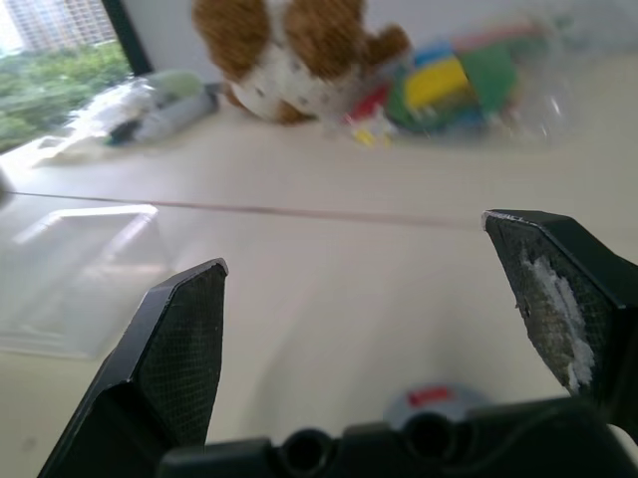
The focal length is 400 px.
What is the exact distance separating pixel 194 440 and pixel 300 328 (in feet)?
0.429

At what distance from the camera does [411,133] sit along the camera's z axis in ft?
1.171

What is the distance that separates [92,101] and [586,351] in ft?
2.426

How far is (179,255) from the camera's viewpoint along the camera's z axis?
0.287 metres

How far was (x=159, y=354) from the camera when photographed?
6.5cm

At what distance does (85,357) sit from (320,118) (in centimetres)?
34.4

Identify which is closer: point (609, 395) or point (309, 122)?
point (609, 395)

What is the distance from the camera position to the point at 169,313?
0.071m

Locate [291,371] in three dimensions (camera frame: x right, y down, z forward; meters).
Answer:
(-0.011, 0.059, 0.175)

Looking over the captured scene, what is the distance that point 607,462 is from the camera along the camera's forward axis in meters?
0.042

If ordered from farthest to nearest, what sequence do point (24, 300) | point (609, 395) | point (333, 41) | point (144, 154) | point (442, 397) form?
1. point (144, 154)
2. point (333, 41)
3. point (24, 300)
4. point (442, 397)
5. point (609, 395)

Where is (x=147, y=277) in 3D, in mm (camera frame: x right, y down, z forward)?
(-117, 26, 268)

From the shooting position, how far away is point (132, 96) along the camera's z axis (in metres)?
0.574

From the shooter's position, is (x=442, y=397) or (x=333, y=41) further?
(x=333, y=41)

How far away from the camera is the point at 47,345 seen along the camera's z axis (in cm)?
22.1

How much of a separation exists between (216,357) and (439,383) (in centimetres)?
10.6

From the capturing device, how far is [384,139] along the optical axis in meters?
0.384

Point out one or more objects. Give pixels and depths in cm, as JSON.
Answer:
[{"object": "lid", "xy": [434, 403], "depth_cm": 15.0}]
